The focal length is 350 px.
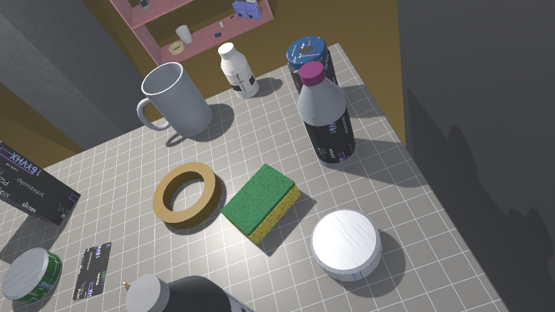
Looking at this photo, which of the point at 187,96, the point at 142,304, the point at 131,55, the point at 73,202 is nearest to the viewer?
the point at 142,304

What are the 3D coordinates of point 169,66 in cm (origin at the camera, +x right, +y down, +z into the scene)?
(-19.8, -16.4, 64.9)

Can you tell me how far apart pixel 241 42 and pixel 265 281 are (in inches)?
69.41

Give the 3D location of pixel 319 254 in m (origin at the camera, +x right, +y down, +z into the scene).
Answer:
(0.051, 0.119, 0.427)

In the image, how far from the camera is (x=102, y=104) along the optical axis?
1.522 metres

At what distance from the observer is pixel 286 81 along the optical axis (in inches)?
27.16

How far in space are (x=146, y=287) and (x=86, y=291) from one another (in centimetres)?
35.9

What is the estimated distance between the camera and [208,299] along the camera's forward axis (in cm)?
30.2

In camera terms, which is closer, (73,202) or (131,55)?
(73,202)

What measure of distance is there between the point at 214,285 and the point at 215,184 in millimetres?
254

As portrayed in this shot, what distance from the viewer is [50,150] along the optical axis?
6.523ft

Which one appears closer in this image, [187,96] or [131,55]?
[187,96]

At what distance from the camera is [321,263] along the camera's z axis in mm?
421

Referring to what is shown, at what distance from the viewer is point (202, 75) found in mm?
1947

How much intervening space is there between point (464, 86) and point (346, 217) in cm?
29.9

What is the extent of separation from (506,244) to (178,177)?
589 millimetres

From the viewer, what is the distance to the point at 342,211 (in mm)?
451

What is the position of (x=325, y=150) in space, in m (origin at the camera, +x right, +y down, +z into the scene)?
(0.068, -0.008, 0.500)

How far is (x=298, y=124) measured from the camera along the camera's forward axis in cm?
61.2

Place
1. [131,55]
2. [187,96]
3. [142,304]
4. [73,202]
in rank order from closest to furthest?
[142,304] → [187,96] → [73,202] → [131,55]

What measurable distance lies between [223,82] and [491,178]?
1.471 m

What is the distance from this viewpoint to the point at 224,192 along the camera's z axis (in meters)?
0.575
